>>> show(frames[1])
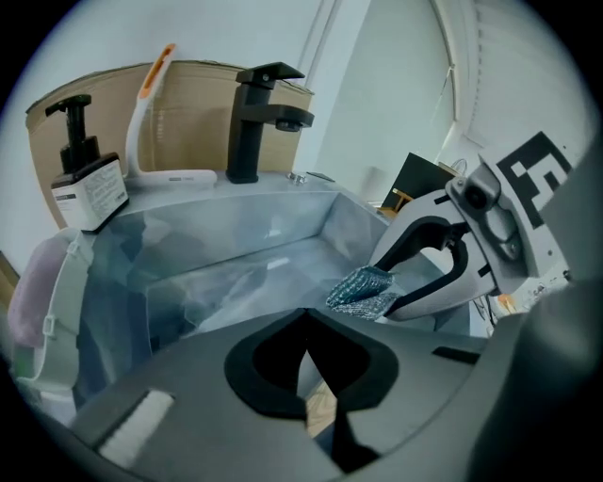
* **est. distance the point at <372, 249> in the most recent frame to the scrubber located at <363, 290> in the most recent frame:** 204 mm
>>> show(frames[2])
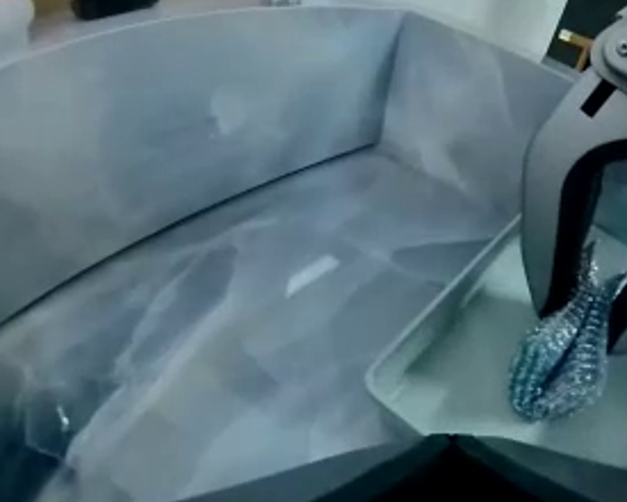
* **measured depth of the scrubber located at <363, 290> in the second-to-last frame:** 112 mm
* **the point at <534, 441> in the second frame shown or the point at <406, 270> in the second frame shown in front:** the point at <534, 441> in the second frame shown
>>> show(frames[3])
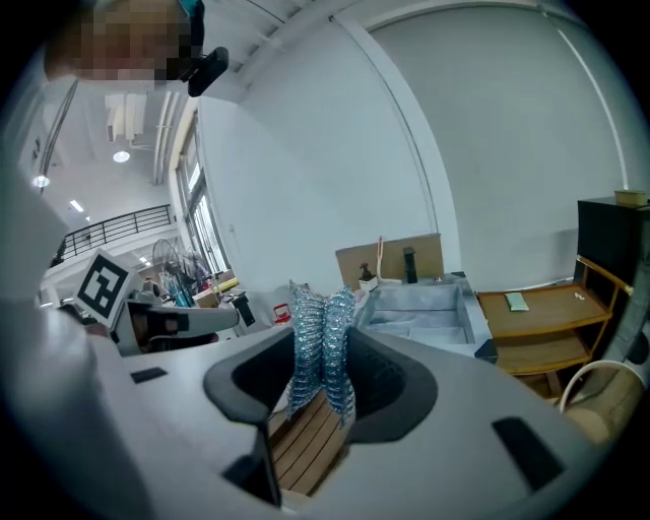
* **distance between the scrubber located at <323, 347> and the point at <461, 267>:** 877 mm
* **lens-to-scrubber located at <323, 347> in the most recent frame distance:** 93 mm
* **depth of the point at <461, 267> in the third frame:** 625 mm
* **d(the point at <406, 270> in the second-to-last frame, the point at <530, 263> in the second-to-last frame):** 99 mm
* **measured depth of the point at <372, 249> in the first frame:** 290 mm
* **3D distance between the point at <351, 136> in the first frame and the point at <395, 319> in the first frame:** 885 mm
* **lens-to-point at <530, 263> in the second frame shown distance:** 131 mm
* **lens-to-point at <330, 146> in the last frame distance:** 822 mm
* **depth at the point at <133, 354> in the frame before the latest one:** 190 mm
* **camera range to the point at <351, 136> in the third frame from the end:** 673 mm
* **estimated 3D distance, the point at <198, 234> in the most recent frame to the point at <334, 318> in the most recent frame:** 4261 mm
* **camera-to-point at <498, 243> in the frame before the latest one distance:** 189 mm
